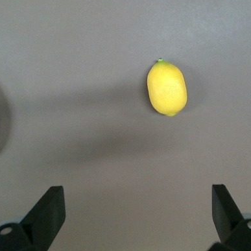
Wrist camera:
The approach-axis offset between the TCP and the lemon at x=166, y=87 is 0.22 m.
